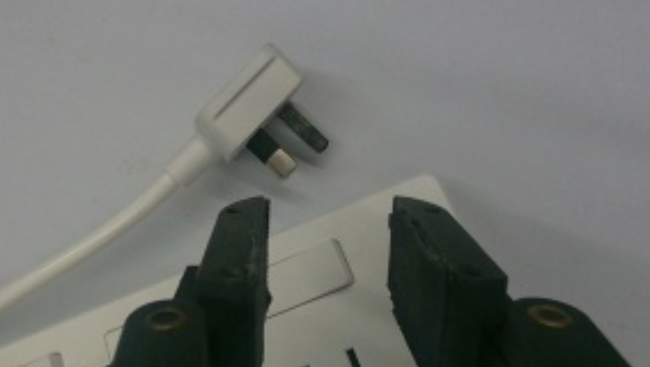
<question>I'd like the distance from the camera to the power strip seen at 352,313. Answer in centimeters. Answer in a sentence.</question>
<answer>The depth of the power strip seen at 352,313 is 13.2 centimeters.</answer>
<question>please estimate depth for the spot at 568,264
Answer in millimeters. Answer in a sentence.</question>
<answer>The estimated depth of the spot at 568,264 from the camera is 154 millimeters.</answer>
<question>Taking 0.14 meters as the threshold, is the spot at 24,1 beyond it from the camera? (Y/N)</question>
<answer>Y</answer>
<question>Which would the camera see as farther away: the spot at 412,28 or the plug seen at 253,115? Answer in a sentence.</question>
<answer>Measured from the camera, the farther of the spot at 412,28 and the plug seen at 253,115 is the spot at 412,28.</answer>
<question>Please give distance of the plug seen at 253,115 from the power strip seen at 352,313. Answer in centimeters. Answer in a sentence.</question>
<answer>The Euclidean distance from the plug seen at 253,115 to the power strip seen at 352,313 measures 6.4 centimeters.</answer>
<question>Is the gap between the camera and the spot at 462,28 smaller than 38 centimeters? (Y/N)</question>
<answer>Y</answer>
